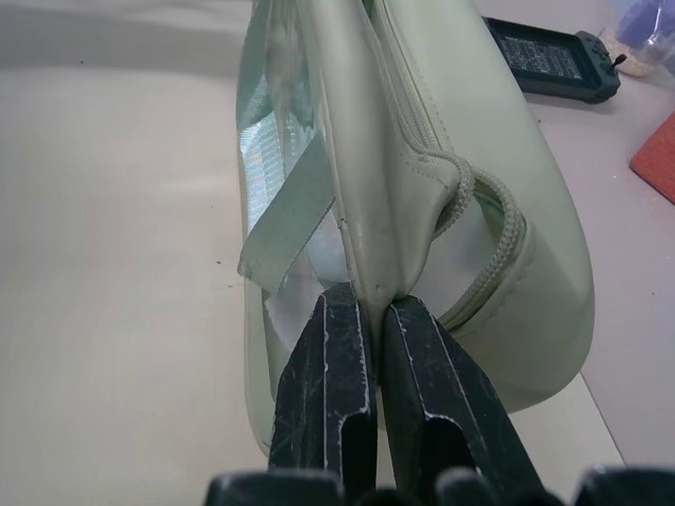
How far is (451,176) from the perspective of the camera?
0.308 ft

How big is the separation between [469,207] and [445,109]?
3.9 cm

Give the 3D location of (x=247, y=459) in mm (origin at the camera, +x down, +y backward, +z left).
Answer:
(101, -203, 42)

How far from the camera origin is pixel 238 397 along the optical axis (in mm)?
216

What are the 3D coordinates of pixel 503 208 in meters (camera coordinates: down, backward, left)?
(-0.010, -0.096, -0.039)

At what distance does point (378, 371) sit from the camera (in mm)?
85

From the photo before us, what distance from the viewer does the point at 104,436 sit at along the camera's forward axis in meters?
0.193

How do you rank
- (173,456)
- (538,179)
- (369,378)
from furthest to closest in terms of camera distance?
(173,456), (538,179), (369,378)

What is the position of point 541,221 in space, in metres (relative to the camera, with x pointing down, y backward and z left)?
(-0.008, -0.103, -0.052)

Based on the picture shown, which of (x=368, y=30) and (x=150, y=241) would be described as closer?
(x=368, y=30)

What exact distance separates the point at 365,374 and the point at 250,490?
25mm

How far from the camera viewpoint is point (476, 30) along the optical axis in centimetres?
14.3

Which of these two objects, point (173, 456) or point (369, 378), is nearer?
point (369, 378)

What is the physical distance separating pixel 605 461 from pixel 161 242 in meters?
0.301

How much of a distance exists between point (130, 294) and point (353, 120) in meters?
0.186

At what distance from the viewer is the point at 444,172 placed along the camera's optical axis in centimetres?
9.5

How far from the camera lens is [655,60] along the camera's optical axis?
0.558 metres

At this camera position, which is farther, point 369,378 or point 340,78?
point 340,78

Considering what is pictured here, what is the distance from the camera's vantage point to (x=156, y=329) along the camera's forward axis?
0.735 feet

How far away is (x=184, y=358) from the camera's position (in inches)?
8.65

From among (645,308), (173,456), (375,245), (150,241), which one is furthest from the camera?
(645,308)

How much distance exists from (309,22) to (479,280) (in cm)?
8.2
